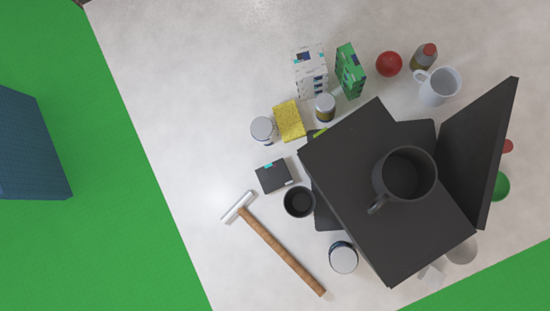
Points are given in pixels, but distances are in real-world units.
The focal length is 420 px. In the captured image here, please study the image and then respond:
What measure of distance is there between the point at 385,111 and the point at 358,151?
84mm

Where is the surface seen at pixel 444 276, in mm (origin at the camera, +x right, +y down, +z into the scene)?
(415, 297, 1029)

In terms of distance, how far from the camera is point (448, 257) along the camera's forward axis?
103.4 centimetres

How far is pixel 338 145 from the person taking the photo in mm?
717

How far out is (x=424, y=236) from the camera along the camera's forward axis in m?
0.684

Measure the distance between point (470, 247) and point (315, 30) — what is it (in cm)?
70.1

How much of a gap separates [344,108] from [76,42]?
1.762m

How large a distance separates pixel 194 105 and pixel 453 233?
2.570 ft

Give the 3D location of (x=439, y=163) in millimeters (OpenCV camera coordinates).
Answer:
(402, 19, 1023)

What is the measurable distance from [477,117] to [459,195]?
0.519 feet

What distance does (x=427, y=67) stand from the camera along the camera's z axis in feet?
3.567

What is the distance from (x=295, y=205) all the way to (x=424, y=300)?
3.764 feet

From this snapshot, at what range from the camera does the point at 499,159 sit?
68.5 centimetres

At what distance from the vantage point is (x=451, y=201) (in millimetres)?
685

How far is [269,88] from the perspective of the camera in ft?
3.878

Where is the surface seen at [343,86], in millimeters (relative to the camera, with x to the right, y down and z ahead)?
(184, -187, 1125)

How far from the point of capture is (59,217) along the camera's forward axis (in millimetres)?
2171

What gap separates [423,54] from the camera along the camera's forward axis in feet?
3.420
